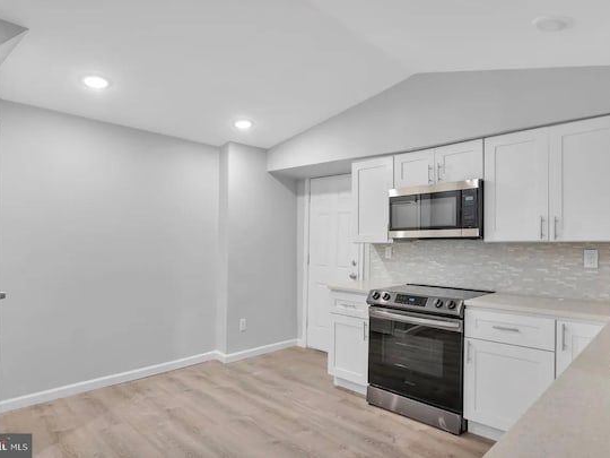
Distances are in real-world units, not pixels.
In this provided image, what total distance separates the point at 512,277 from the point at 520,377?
850mm

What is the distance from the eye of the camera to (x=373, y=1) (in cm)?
221

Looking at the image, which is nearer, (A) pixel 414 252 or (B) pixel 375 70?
(B) pixel 375 70

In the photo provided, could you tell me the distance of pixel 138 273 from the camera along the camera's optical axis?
153 inches

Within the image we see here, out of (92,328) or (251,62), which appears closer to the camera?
(251,62)

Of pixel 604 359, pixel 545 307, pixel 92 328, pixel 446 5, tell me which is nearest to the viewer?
pixel 604 359

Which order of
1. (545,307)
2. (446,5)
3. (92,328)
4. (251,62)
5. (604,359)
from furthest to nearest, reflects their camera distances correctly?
1. (92,328)
2. (251,62)
3. (545,307)
4. (446,5)
5. (604,359)

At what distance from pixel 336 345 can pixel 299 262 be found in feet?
5.23

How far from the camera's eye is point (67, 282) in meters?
3.45

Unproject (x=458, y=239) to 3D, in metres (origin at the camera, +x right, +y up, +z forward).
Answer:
(1.18, -0.08, 3.14)

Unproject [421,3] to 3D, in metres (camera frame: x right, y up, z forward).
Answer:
(0.60, 1.15, 2.09)

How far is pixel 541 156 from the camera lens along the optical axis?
8.73 ft

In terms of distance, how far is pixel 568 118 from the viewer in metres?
2.53

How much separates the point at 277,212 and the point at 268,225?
0.68 ft

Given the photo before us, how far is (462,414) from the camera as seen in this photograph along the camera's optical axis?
267 centimetres

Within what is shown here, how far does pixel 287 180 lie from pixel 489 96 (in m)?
2.54

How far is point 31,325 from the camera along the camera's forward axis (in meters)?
3.25

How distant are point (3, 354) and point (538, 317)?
3.67 metres

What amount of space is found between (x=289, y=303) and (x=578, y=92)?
3.50 metres

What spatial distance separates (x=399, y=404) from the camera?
2985 mm

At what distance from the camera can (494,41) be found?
92.8 inches

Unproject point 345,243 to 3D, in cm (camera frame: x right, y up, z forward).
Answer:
(45, -16, 455)

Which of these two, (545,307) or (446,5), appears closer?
(446,5)
